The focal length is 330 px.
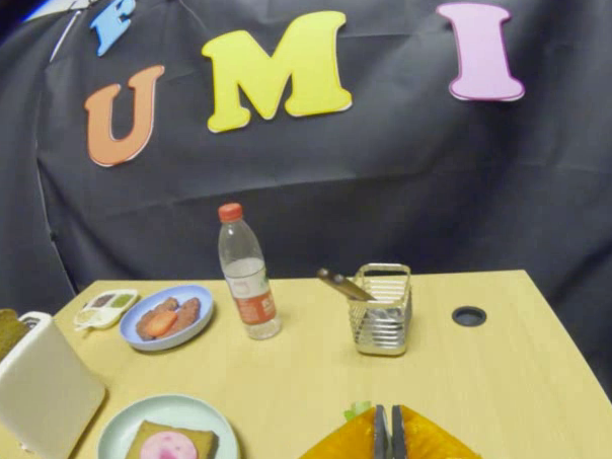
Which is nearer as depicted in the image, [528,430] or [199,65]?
[528,430]

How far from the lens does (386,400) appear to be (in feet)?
1.046

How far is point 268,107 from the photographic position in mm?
730

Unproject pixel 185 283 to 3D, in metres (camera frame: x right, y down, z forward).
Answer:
(-0.299, 0.135, 0.748)

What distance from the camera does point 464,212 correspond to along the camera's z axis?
680mm

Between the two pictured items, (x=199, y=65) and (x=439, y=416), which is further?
(x=199, y=65)

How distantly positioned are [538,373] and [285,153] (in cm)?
69.5

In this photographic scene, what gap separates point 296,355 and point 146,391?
10.19 inches

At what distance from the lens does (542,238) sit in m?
0.631

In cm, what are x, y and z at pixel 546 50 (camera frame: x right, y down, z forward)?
(47.9, -50.5, 47.4)

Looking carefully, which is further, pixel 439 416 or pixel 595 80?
pixel 595 80

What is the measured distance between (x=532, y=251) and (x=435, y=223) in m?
0.264

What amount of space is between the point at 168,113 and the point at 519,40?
0.877m

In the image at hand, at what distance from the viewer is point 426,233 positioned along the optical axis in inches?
28.36

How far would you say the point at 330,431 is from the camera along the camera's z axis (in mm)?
293

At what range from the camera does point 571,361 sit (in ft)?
0.907

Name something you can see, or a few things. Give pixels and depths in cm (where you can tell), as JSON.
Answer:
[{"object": "white toaster", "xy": [42, 394]}, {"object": "blue plate", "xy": [137, 335], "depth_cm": 54.1}, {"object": "plastic water bottle", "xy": [246, 275]}, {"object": "leafy greens", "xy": [358, 410]}, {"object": "wooden table", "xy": [510, 384], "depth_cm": 28.4}, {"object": "metal wire basket", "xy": [383, 313]}]

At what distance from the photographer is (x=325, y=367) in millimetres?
402
